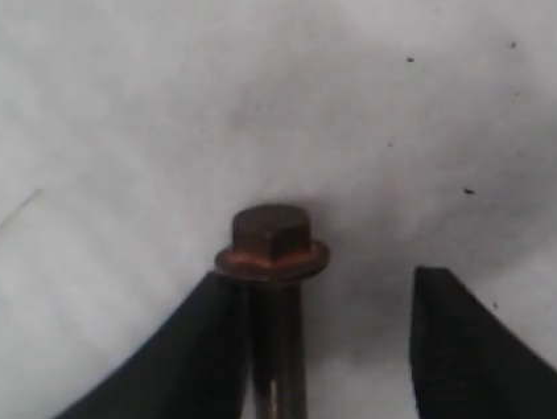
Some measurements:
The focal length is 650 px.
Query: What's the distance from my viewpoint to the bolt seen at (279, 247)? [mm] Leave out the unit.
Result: 113
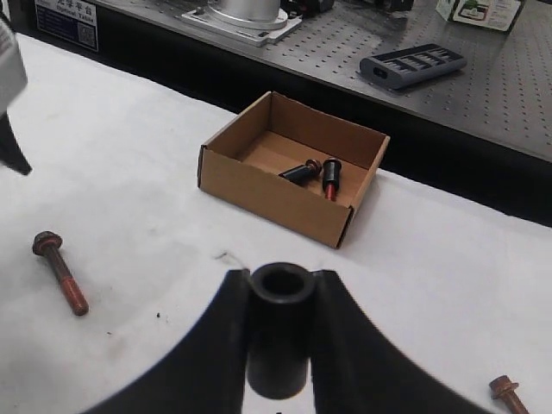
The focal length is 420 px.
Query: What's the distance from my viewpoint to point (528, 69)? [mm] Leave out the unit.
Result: 750
